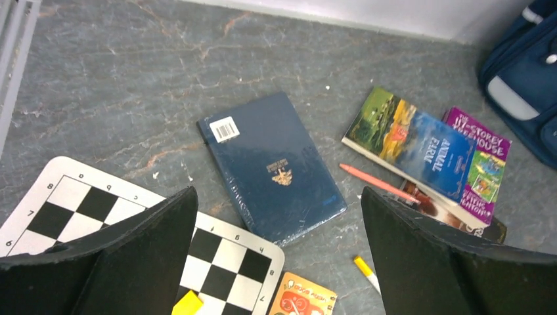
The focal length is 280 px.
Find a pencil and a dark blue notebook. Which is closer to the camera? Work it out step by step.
Pencil: pixel (366, 177), depth ~ 46.7 cm
Dark blue notebook: pixel (287, 198), depth ~ 41.3 cm
Compare the depths: 41.3 < 46.7
Answer: dark blue notebook
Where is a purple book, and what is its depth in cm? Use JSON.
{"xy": [478, 200], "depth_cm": 47.9}
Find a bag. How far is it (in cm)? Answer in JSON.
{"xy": [517, 75], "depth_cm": 54.8}
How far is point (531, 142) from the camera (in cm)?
59.2
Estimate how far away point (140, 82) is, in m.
0.432
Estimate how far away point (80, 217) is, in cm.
35.7
